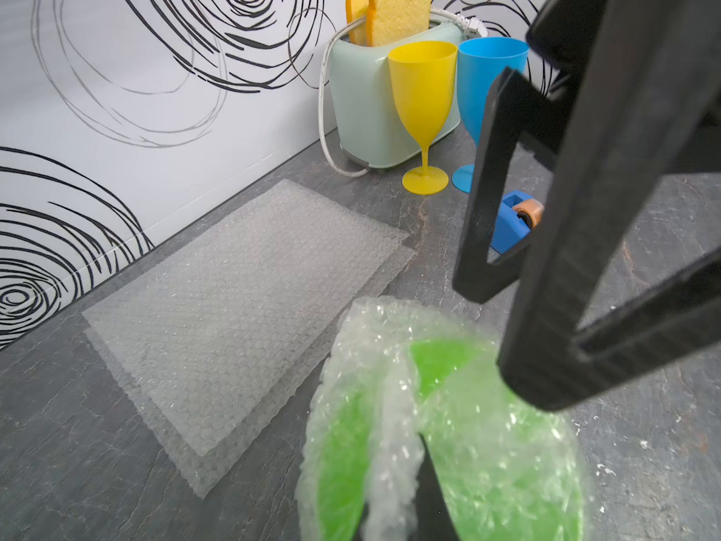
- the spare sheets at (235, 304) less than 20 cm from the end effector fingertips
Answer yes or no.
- no
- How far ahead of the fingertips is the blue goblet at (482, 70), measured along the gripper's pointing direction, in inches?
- The blue goblet at (482, 70) is 13.9 in ahead.
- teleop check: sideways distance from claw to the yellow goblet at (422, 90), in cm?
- 2.3 cm to the right, approximately.
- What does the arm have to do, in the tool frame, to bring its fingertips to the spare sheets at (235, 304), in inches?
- The gripper should go 7.4 in to the left, 3.8 in down and 9.0 in forward.
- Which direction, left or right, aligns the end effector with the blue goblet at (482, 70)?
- Looks like right.
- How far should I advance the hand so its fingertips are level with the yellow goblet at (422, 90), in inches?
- 14.1 in forward.
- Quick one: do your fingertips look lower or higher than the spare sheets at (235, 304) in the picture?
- In the picture, the fingertips appear lower than the spare sheets at (235, 304).
